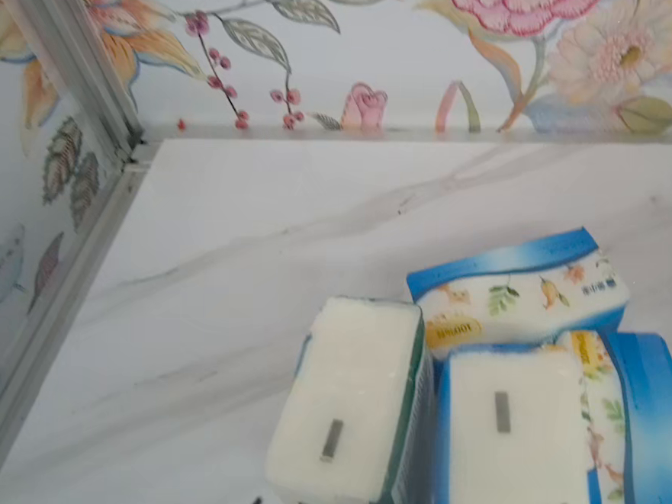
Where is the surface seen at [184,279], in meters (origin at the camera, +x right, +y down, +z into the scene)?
(-0.124, 0.022, 0.466)

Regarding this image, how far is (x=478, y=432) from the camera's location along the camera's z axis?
0.22 metres

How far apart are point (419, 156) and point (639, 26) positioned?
0.796 ft

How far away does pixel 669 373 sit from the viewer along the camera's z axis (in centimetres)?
26.1

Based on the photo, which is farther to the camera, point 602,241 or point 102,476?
point 602,241

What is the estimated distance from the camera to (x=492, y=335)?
29.1 centimetres

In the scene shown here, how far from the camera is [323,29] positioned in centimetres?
51.5

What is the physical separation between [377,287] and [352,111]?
0.23 metres

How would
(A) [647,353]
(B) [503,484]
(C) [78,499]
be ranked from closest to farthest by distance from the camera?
(B) [503,484], (A) [647,353], (C) [78,499]

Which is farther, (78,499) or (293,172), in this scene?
(293,172)

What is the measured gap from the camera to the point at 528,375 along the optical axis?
230mm

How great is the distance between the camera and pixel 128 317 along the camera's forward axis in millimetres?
448

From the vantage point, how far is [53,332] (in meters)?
0.47

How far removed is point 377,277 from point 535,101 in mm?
263

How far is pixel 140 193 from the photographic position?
0.54 meters

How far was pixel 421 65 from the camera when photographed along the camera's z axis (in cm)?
52.3

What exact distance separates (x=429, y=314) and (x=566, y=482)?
0.403 ft

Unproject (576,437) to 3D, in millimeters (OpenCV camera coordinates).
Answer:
(105, 75, 209)

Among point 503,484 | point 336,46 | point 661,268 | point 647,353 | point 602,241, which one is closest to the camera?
point 503,484

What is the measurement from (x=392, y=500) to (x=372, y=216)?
11.70 inches

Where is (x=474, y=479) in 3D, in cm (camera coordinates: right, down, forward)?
(5.9, 8.9, 20.7)

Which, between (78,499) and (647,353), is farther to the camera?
(78,499)
